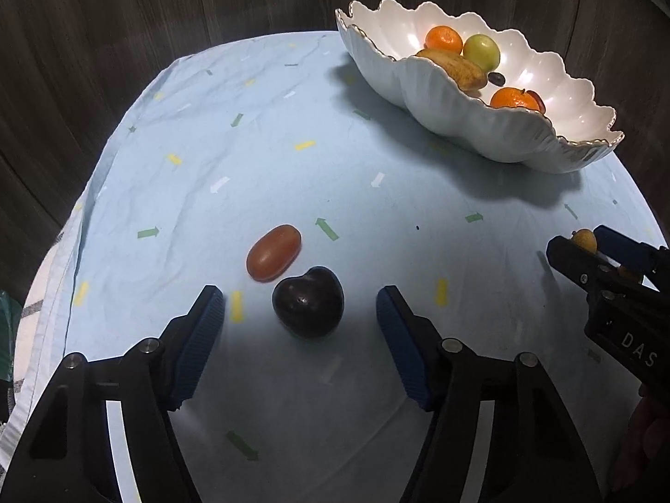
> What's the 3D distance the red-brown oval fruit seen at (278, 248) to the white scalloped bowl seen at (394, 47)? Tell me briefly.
Roughly 270 mm.
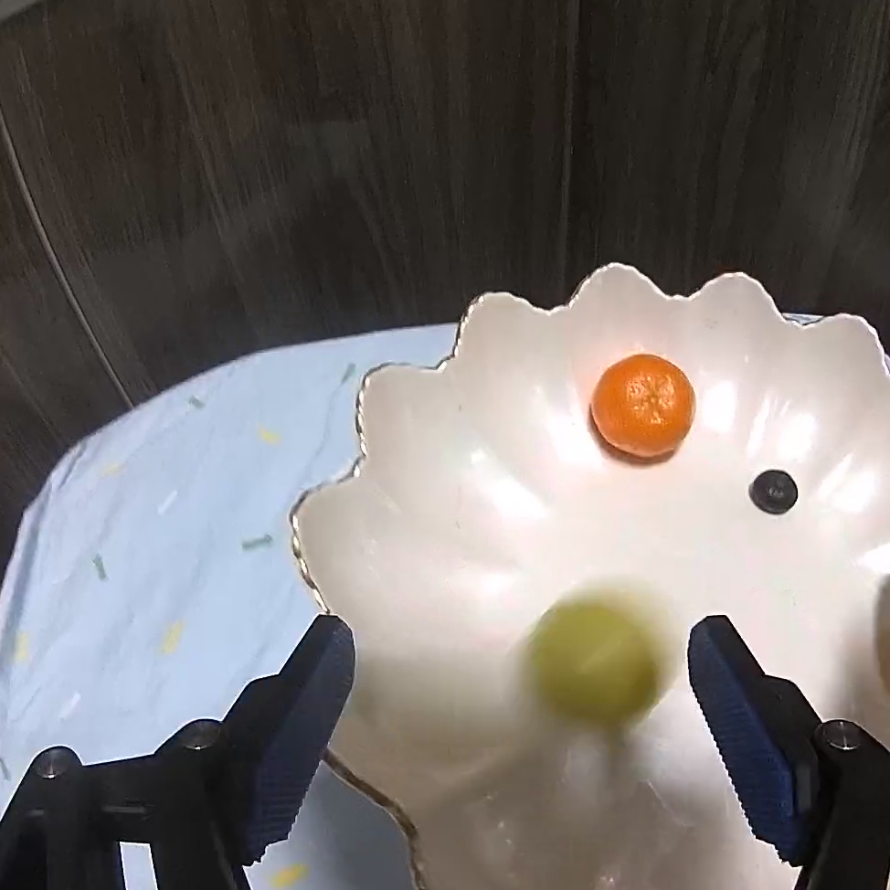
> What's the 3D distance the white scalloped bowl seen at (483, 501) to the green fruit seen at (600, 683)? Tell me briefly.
Roughly 94 mm.
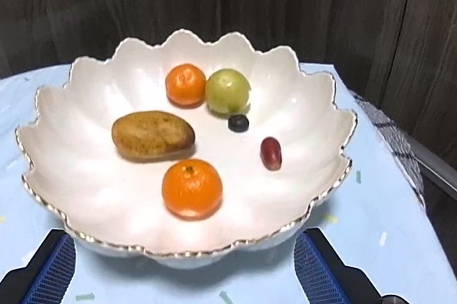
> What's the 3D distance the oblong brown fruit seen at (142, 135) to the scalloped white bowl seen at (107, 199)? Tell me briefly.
Roughly 64 mm.
